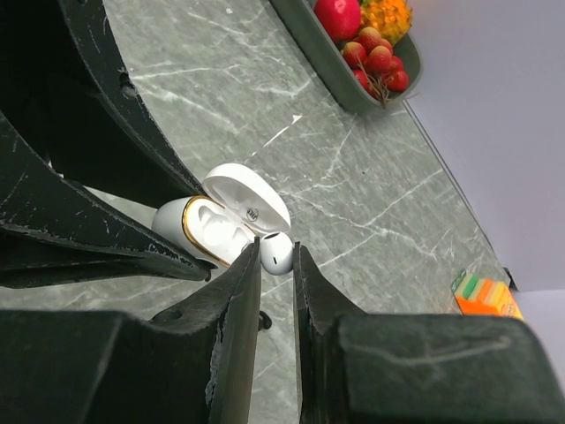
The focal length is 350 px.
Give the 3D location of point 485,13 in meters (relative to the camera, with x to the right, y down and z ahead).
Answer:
(0.337, -0.336, 0.588)

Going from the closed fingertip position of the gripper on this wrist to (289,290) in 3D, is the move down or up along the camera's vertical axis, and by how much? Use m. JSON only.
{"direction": "down", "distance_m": 0.082}

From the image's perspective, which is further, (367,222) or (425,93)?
(425,93)

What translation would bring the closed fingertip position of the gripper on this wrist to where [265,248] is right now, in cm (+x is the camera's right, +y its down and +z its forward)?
(-0.4, -0.3, -0.6)

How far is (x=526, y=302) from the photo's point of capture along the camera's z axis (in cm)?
79.8

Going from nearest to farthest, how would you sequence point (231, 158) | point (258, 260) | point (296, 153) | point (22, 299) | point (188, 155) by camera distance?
point (258, 260), point (22, 299), point (188, 155), point (231, 158), point (296, 153)

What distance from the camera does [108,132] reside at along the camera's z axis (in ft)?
0.393

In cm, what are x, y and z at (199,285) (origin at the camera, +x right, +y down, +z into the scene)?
(-9.5, 8.0, 36.8)

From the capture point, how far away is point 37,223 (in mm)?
86

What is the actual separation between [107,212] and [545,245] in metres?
0.882

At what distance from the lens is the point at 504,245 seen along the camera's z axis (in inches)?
31.49

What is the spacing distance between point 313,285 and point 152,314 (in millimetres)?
285

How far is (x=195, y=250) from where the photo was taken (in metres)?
0.143

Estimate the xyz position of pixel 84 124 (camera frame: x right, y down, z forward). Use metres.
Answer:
(-0.071, -0.030, 0.119)

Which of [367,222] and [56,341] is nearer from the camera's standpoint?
[56,341]

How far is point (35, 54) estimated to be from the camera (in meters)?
0.096

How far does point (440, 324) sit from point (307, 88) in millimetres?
555

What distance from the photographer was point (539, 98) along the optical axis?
60.9cm

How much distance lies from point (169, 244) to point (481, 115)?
72.3 cm

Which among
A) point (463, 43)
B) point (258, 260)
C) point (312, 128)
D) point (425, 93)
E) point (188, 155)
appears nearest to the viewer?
point (258, 260)

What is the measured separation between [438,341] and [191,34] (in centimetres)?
49.4

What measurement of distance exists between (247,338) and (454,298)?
653 mm

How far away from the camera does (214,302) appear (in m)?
0.086

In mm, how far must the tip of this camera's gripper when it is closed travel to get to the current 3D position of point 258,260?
20

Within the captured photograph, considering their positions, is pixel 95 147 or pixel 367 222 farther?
pixel 367 222

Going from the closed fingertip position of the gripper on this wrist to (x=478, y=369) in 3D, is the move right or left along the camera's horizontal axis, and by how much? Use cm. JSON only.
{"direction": "right", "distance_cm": 2.2}

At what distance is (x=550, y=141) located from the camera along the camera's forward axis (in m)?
0.635
